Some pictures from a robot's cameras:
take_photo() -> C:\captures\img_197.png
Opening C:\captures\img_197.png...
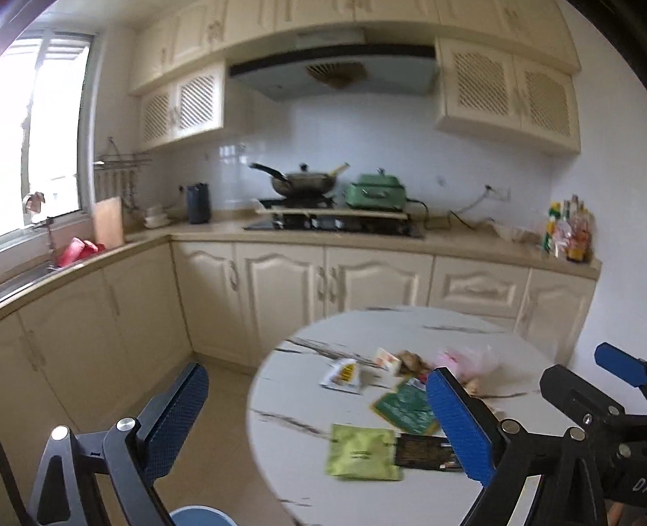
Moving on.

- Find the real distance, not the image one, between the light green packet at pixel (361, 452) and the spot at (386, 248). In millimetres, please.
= 962
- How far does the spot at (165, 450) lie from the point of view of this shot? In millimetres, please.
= 64
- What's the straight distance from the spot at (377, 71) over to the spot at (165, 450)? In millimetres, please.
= 1584
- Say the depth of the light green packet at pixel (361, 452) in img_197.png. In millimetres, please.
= 228
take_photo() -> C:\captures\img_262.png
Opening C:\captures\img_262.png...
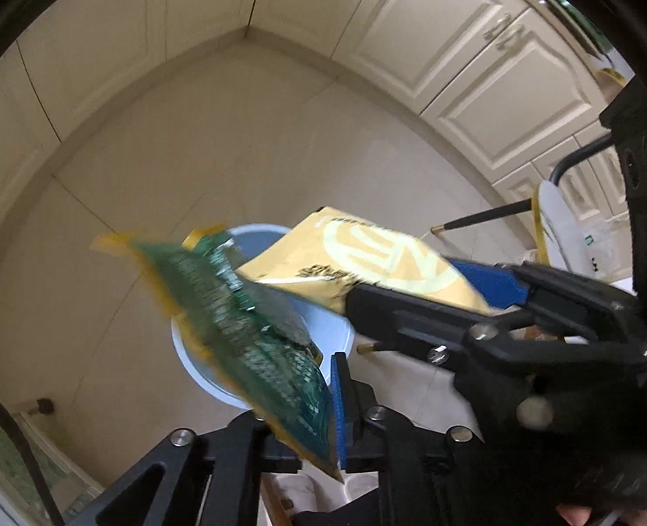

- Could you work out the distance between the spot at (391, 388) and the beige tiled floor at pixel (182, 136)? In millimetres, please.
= 1025
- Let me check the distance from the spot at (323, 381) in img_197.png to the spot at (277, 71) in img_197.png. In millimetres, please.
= 1454
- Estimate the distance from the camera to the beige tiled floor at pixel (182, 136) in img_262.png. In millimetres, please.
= 753
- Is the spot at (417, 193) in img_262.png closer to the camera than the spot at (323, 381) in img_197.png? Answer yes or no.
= no
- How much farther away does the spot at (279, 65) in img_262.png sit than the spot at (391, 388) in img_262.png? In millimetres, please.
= 189
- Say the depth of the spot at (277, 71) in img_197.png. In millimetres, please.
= 1205
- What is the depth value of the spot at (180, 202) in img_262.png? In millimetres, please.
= 693
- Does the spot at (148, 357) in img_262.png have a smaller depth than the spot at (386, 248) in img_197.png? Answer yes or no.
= yes
